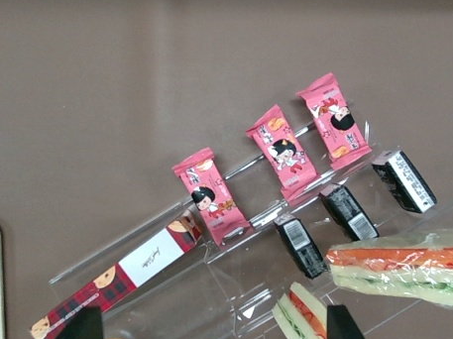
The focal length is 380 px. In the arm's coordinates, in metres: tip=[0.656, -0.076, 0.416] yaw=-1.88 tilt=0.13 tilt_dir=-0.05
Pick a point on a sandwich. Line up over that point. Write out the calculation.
Sandwich: at (426, 266)
Where the gripper would land: (247, 211)
Offset right in the picture ≈ 0.170 m
Offset up in the picture ≈ -0.032 m
Picture right, in the arm's axes = (cos(yaw), sin(yaw)) = (cos(-1.88), sin(-1.88)) = (-0.304, -0.953)
Picture up, in the arm's axes = (-sin(yaw), cos(yaw)) = (0.953, -0.304)
Move = offset right * picture right + offset up * picture up = 0.170 * (-0.304, -0.953) + (-0.032) * (0.953, -0.304) = (-0.082, -0.152) m
Target = tip + move = (0.656, -0.076) + (-0.082, -0.152) = (0.574, -0.228) m
Distance to move = sqrt((-0.082)^2 + (-0.152)^2) = 0.173 m
Lined up already (within 0.02 m)? 0.173 >= 0.02, so no
